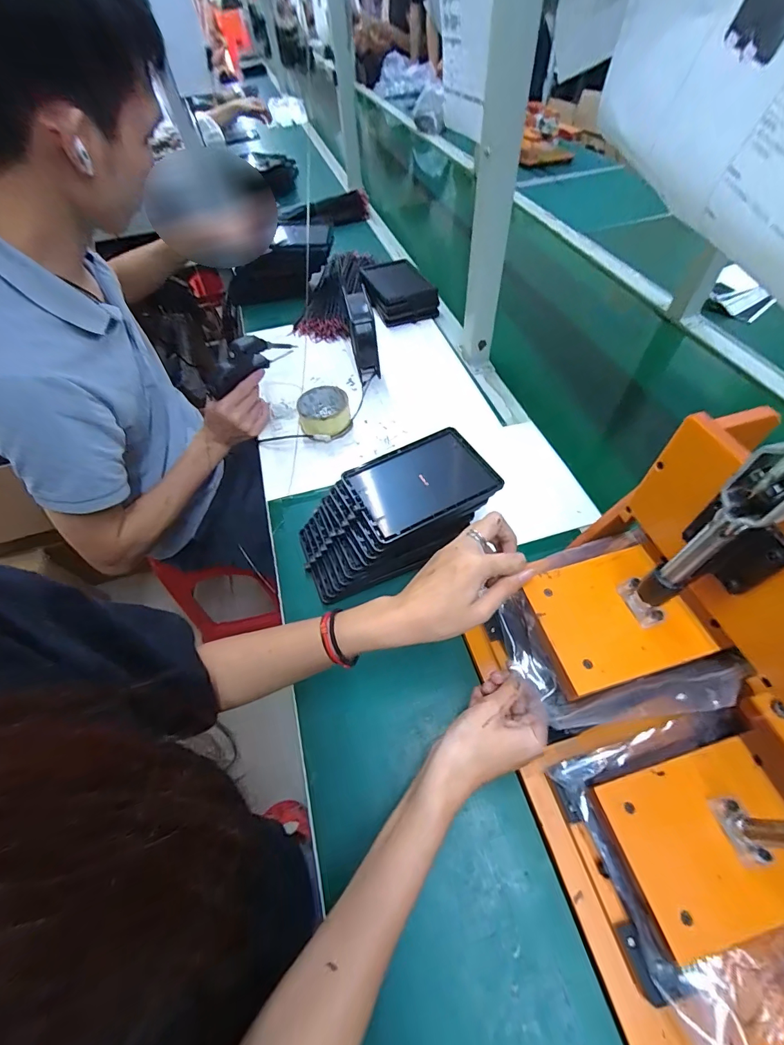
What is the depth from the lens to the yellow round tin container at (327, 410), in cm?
67.1
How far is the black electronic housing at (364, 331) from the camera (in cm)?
73.7
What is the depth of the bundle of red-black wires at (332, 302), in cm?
93.2
